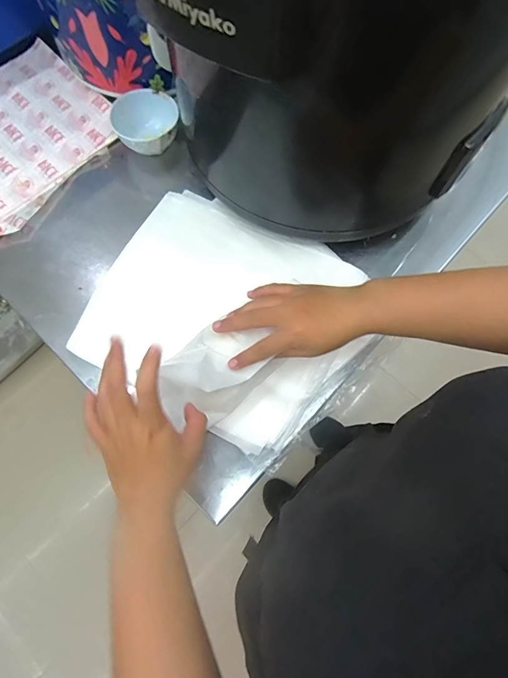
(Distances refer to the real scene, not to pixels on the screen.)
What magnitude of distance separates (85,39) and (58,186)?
0.188 metres

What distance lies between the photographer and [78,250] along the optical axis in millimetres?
523

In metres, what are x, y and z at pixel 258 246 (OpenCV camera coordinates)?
(0.005, -0.125, 0.520)

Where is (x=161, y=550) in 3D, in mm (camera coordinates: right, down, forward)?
(-75, 172, 314)

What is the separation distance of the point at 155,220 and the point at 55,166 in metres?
0.181

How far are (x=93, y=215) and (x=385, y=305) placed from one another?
41.9 cm

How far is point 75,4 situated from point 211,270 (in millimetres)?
348

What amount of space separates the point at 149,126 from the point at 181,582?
0.578 m

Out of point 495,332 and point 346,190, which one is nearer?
point 495,332

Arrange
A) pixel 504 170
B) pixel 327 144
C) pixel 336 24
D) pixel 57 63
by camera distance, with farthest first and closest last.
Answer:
pixel 57 63 > pixel 504 170 > pixel 327 144 > pixel 336 24

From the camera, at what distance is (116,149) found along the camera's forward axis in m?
0.565

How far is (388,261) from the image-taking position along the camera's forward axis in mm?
515

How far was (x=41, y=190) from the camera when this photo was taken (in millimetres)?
542

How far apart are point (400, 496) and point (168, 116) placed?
1.872 feet

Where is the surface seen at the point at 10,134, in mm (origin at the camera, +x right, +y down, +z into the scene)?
(-364, -305, 576)

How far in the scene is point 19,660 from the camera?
934mm

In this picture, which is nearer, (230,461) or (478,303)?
(478,303)

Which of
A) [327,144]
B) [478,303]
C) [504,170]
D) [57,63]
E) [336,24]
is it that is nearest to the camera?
[478,303]

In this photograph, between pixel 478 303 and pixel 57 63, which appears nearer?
pixel 478 303

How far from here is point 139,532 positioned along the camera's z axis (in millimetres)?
317

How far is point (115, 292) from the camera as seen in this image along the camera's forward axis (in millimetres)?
500

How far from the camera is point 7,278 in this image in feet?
1.654

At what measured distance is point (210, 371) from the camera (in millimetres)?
402
